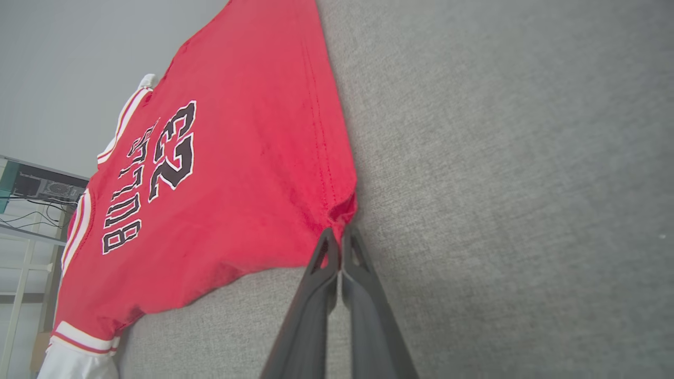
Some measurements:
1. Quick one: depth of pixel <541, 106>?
0.079 meters.
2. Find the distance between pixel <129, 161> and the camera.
0.262 meters.
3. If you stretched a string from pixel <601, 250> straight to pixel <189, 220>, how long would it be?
0.196 meters.
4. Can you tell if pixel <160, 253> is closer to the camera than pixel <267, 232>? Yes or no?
No.
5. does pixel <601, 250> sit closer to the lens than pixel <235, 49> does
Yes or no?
Yes.
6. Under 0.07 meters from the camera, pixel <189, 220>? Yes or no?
No.
